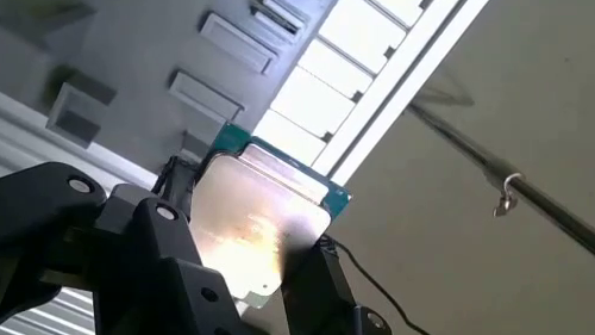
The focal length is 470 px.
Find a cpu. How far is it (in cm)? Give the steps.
Pixel: (257, 215)
Endpoints: (193, 186), (301, 249)
Apparent span = √((301 − 193)² + (249 − 186)²) = 125 px
True span ≈ 3.9 cm
Depth = focal length × true span / apparent span = 470 × 3.9 / 125 = 14.7 cm
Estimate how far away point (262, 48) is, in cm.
34.2
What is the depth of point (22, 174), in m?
0.098
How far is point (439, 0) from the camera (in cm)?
34.3
